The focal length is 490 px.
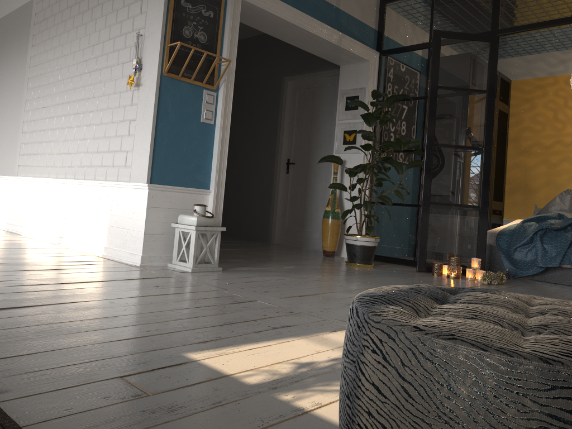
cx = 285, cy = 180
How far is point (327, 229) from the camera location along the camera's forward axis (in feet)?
17.6

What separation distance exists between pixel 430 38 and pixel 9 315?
4694mm

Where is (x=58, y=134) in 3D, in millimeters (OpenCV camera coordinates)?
(-2158, -436, 4698)

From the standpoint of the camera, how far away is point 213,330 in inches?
77.0

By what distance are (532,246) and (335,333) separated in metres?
3.42

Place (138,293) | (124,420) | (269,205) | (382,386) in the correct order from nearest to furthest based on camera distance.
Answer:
1. (382,386)
2. (124,420)
3. (138,293)
4. (269,205)

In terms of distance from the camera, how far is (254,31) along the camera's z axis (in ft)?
23.5

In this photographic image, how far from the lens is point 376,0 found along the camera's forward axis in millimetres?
5685

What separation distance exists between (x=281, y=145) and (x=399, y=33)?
85.7 inches

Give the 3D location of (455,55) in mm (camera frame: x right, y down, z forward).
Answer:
(1623, -1204, 4732)

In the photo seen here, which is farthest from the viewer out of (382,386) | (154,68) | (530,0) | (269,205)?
(269,205)

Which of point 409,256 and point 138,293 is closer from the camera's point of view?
point 138,293

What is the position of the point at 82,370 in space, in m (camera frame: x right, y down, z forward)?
(-0.58, 0.54, 1.41)

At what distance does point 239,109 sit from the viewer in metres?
7.41

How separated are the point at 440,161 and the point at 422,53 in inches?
52.7

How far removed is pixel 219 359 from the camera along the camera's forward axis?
1.61 meters

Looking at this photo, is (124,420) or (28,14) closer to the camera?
(124,420)

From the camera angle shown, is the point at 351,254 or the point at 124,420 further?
the point at 351,254

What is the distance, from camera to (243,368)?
1.54 meters

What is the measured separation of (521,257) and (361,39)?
2.80m

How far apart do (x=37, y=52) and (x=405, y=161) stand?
411cm

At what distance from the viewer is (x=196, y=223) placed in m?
3.51

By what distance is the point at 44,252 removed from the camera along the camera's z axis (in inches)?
153
